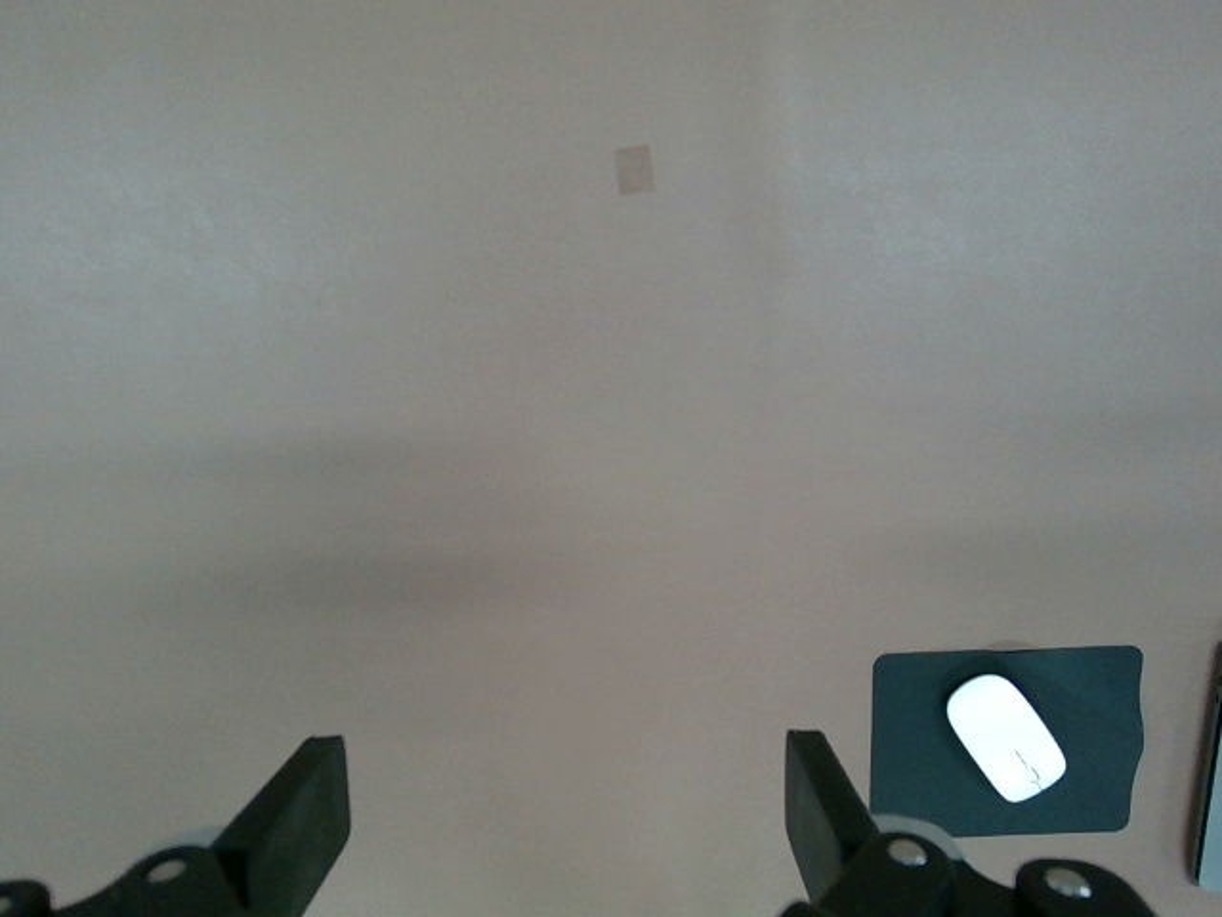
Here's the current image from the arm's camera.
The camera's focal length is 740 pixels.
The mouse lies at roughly 0.55 meters from the camera.
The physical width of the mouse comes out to 0.06 meters.
